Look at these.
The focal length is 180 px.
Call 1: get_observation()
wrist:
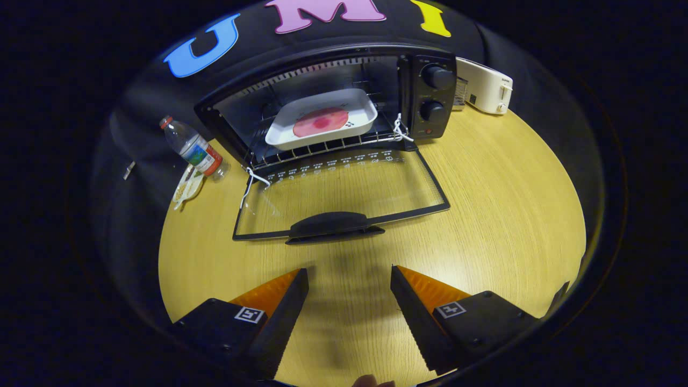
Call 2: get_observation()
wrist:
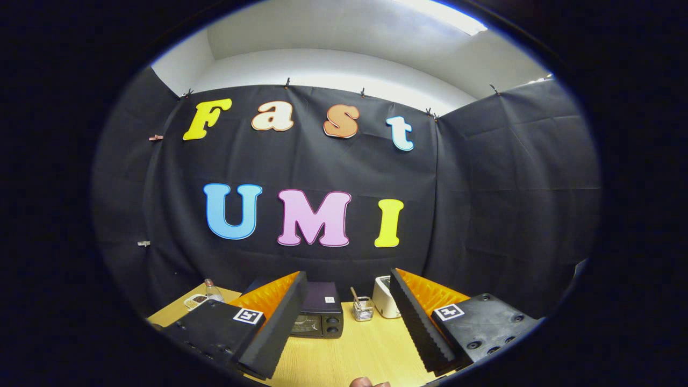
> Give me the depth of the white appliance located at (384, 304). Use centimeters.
60.1
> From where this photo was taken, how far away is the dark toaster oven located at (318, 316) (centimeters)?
40.0
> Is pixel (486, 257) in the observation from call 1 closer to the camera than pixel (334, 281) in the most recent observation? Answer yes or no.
yes
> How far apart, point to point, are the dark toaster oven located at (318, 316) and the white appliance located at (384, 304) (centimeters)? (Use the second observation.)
33.0
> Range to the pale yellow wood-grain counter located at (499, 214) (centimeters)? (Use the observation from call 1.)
18.3
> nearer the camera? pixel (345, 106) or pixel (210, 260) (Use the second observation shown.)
pixel (210, 260)
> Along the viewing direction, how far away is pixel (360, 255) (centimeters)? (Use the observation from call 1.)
20.0
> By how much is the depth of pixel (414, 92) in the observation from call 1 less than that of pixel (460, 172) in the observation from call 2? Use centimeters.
78.3
